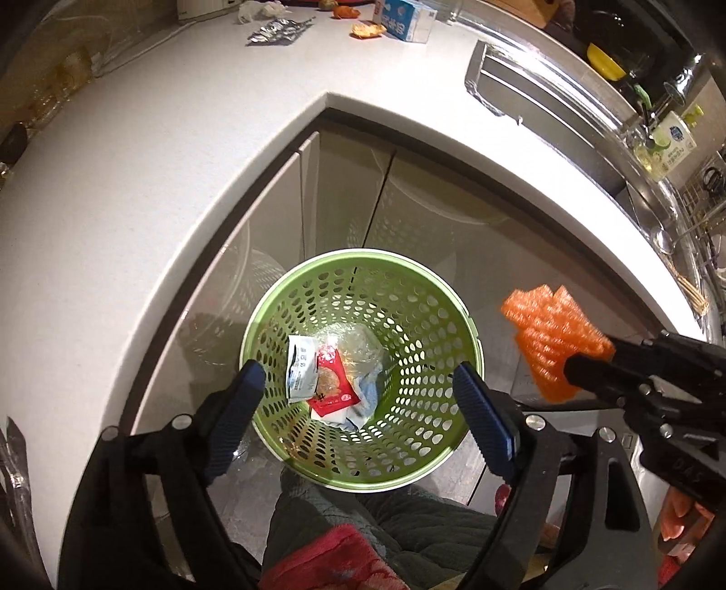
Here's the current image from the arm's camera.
Input: How much distance separates the camera from the white wrapper near [301, 368] in centimetres?
Output: About 42.7 centimetres from the camera.
Input: Depth estimate for the green perforated basket near [363, 253], please. (in centimetres)
Output: The camera is 32.1 centimetres from the green perforated basket near [363, 253].
Input: Tell me which of the red packet near [333, 381] and the spot at pixel [139, 321] is more distant from the lens.
Output: I'd go with the red packet near [333, 381].
Input: Find which of the white counter near [181, 135] and the spot at pixel [158, 230] lies farther from the camera.
Output: The white counter near [181, 135] is deeper.
